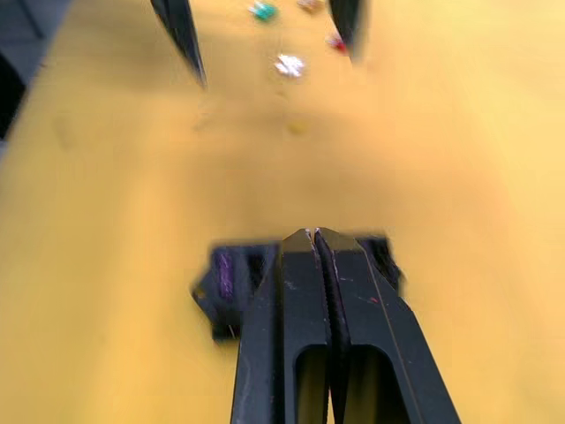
<question>How far is the point at (357, 246) from me, looking through this camera in centimeters? Number only.</question>
<answer>7.7</answer>
<question>Is the separation between the point at (269, 340) and the camera under 9.1cm?</question>
<answer>yes</answer>
<question>For this image, determine the depth of the point at (364, 278). Report lengths in centimeters. Number only.</question>
<answer>6.9</answer>
